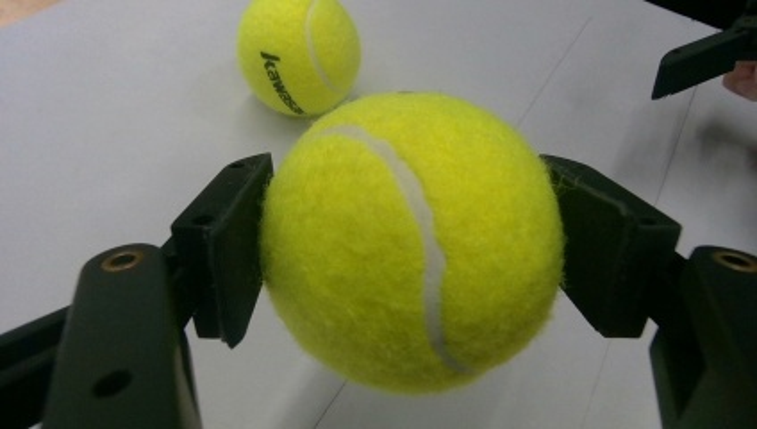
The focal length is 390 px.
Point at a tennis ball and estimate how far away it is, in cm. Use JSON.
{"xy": [411, 227], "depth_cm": 7.1}
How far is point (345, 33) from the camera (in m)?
0.194
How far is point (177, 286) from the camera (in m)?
0.074
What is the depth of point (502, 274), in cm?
7.1
